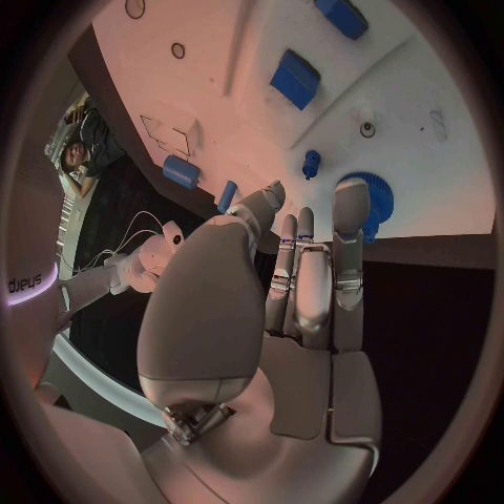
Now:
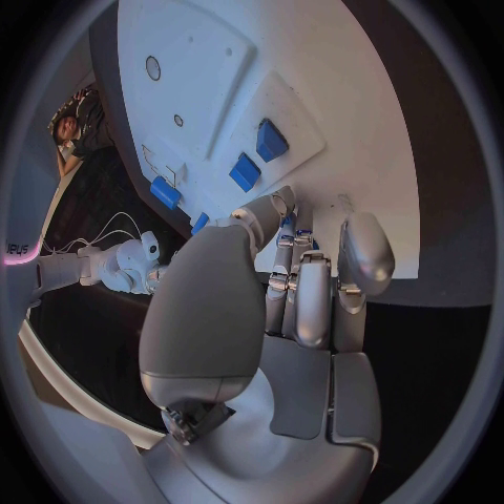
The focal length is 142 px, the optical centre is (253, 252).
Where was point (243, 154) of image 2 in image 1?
[287, 53]
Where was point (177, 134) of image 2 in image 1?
[180, 75]
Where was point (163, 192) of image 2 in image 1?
[177, 171]
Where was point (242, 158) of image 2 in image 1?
[285, 59]
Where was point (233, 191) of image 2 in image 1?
[270, 129]
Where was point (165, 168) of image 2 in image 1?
[173, 133]
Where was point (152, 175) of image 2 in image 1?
[162, 155]
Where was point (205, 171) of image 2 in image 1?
[225, 117]
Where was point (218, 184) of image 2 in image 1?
[247, 129]
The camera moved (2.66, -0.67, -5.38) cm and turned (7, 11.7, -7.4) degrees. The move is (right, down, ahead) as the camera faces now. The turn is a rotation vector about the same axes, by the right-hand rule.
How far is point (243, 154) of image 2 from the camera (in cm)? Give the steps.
Same point in image 1: (287, 53)
Lens distortion: too large to triangulate
Estimated depth: about 11.0 cm
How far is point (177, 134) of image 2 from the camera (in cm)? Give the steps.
Same point in image 1: (180, 75)
Lens distortion: too large to triangulate
Estimated depth: about 12.9 cm
